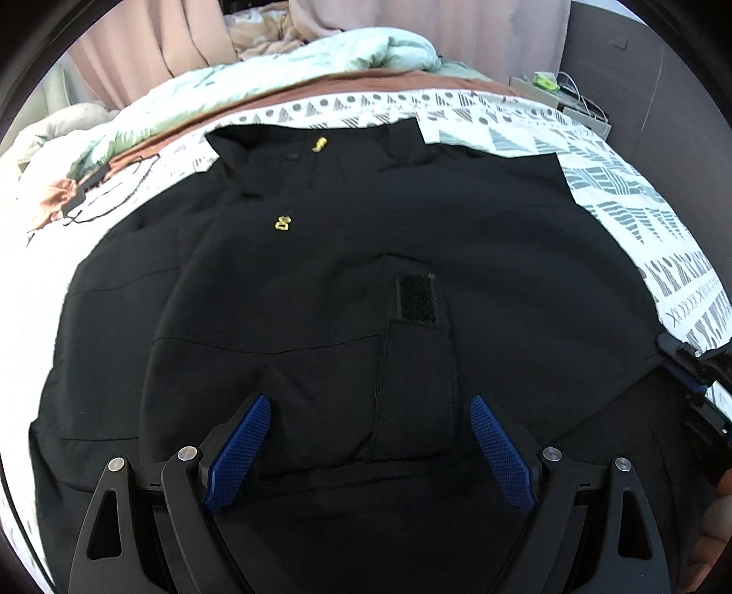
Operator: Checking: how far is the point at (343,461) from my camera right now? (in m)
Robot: 0.105
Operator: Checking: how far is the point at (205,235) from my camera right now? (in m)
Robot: 0.177
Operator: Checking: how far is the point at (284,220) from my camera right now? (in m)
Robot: 0.180
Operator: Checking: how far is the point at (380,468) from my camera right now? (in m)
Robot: 0.104
